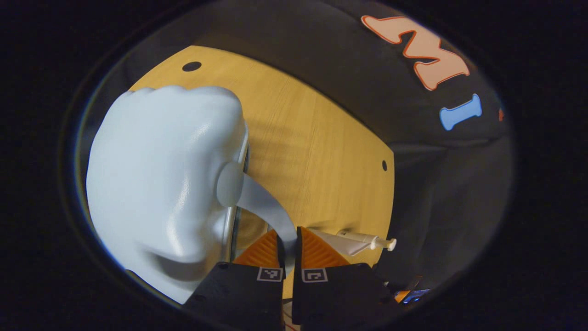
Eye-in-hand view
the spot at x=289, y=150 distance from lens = 33 cm
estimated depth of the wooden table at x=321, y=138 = 40 cm
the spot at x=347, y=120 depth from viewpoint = 48 cm
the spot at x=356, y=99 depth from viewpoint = 42 cm
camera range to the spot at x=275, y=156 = 31 cm
